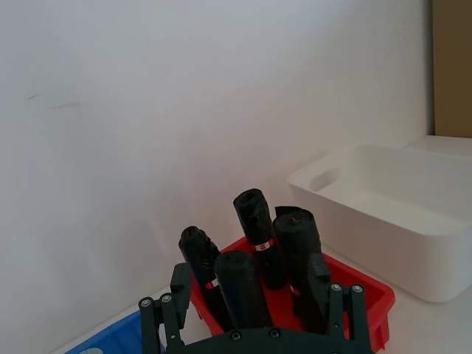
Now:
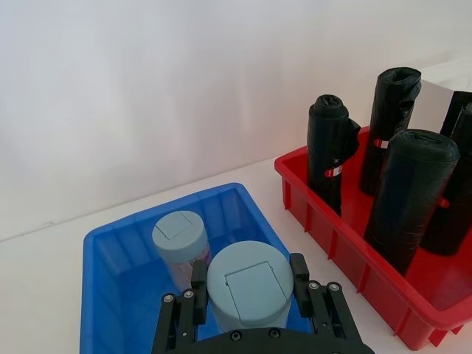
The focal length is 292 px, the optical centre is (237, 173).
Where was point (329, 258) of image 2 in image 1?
out of view
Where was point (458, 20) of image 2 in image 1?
[317, 128]
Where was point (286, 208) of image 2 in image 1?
[202, 318]
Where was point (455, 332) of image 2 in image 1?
out of view
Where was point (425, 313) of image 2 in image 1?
out of view
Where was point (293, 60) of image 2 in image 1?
[189, 191]
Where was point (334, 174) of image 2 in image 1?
[214, 285]
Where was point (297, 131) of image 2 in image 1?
hidden
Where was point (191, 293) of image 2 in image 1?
on the gripper
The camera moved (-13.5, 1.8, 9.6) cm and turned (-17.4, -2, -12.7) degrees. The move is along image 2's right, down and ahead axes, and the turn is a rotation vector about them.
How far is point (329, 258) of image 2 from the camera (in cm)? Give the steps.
Same point in image 1: out of view, so can't triangulate
Depth ~ 32.3 cm
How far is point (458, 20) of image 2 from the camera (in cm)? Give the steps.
Same point in image 1: (317, 128)
Lens distortion: small
Corrected for the turn = (317, 128) rotated by (17.4, 2, 12.7) degrees = (355, 52)
Shift in x = 355 - 458 = -103 px
Pixels from centre = 355 - 237 = 118 px
Depth = (focal length * move right - pixels from centre * move ahead) / shift = (292 * (-13.5) - 118 * 9.6) / (-103) = (-3942 - 1132.8) / (-103) = -5074.8 / (-103) = 49.3 cm
